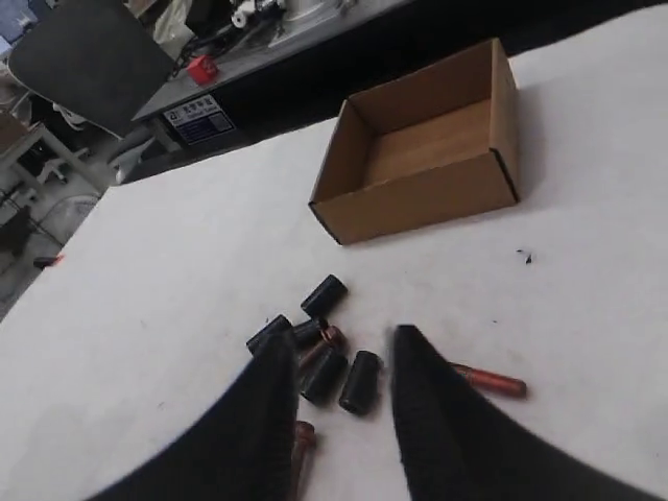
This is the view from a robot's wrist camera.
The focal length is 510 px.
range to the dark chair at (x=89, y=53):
59.1 in
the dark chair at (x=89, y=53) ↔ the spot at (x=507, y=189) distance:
59.5 in
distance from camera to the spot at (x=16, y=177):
111.5 in
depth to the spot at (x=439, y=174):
13.1 in
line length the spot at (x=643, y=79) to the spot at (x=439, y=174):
6.6 in
